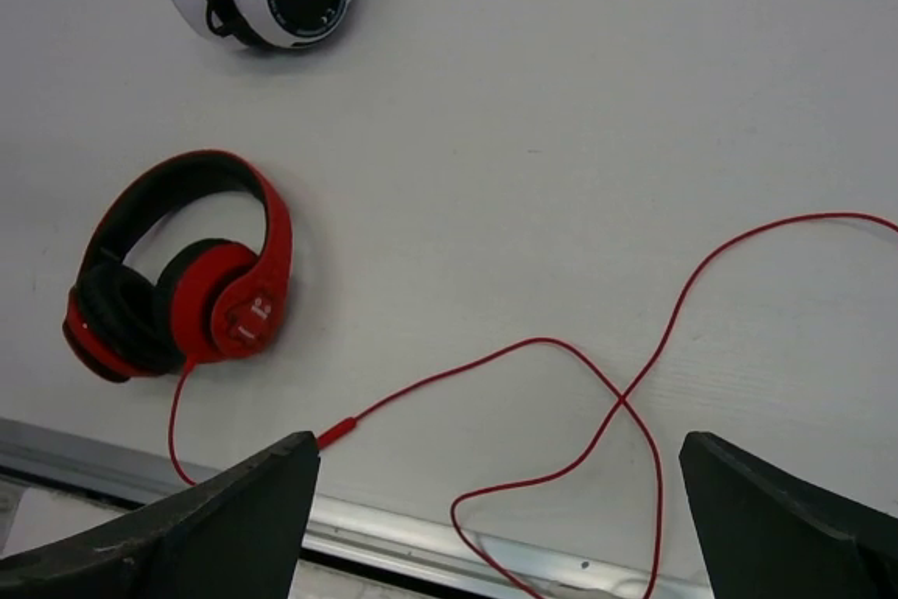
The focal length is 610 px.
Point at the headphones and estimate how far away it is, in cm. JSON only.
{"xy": [215, 302], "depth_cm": 39.8}
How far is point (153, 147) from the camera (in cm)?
54.4
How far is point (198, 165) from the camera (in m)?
0.48
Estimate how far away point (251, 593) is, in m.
0.11
